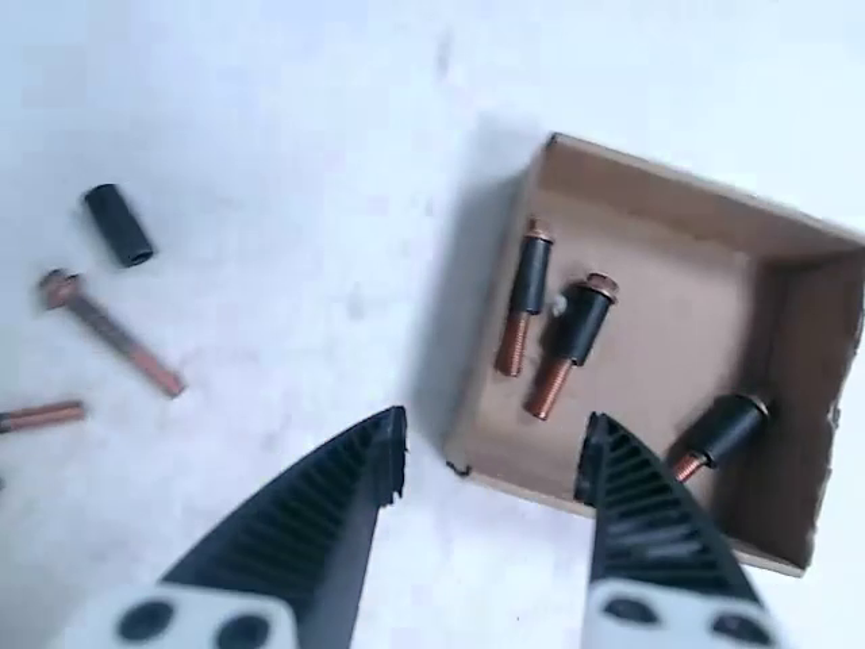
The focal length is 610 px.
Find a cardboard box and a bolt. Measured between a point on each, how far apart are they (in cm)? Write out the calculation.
Cardboard box: at (739, 290), depth ≈ 30.9 cm
Bolt: at (58, 287), depth ≈ 26.9 cm
Gap in the image plane ≈ 31.7 cm
Depth gap = 30.9 - 26.9 = 4.0 cm
Distance = sqrt(gap in the image plane^2 + depth gap^2) = sqrt(31.7^2 + 4.0^2) = 32.0 cm
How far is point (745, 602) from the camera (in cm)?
7.8
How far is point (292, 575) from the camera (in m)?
0.085
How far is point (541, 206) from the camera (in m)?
0.299
